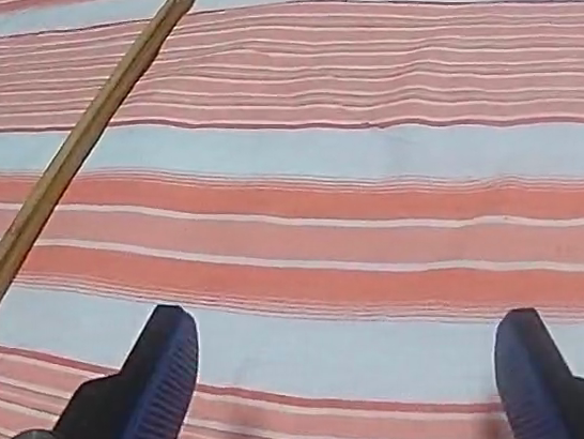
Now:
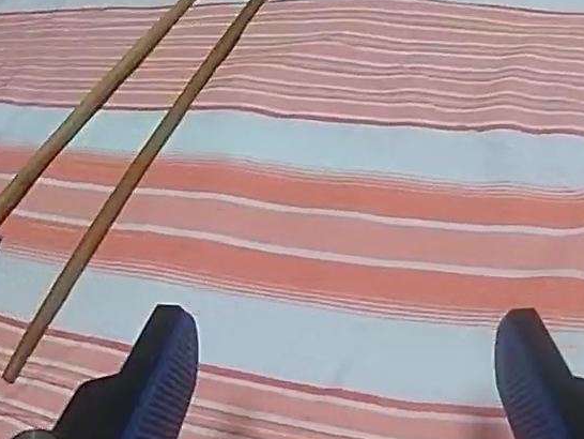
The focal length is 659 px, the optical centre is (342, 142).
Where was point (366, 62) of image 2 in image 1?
[279, 67]
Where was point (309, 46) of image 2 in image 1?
[225, 56]
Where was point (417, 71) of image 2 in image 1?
[328, 72]
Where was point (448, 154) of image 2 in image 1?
[354, 152]
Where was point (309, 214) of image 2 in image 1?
[218, 220]
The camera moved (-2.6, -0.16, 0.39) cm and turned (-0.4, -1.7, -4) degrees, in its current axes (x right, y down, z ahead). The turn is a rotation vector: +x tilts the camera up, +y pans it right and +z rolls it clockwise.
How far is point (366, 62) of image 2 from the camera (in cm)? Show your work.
Match in image 1: (279, 67)
Lens distortion: small
With the camera's turn undone = (279, 67) rotated by (0.4, 1.7, 4) degrees = (304, 59)
Shift in x = 304 - 366 = -62 px
Pixels from centre = 304 - 342 = -38 px
Depth = (focal length * move right - pixels from centre * move ahead) / shift = (659 * (-2.6) - (-38) * 0.39) / (-62) = (-1713.4 - (-14.82)) / (-62) = -1698.58 / (-62) = 27.4 cm
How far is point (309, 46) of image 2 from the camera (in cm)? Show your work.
Match in image 1: (225, 56)
Lens distortion: small
With the camera's turn undone = (225, 56) rotated by (0.4, 1.7, 4) degrees = (251, 44)
Shift in x = 251 - 309 = -58 px
Pixels from centre = 251 - 342 = -91 px
Depth = (focal length * move right - pixels from centre * move ahead) / shift = (659 * (-2.6) - (-91) * 0.39) / (-58) = (-1713.4 - (-35.49)) / (-58) = -1677.91 / (-58) = 28.9 cm
